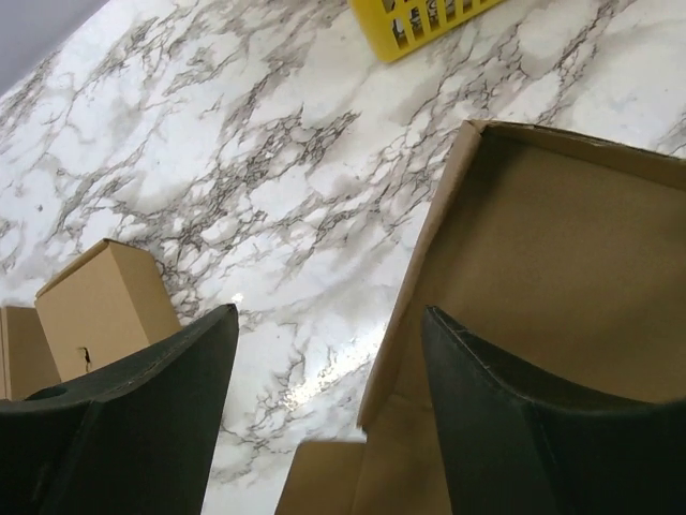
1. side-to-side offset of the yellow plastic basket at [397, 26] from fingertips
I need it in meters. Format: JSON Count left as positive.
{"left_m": -0.046}
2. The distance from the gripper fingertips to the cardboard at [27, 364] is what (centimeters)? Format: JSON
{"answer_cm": 38.2}
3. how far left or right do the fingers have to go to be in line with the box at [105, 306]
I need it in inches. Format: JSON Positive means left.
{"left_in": 7.7}
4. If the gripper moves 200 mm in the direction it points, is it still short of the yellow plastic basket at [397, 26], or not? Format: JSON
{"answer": true}
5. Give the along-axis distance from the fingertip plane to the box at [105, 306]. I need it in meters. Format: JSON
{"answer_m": 0.115}
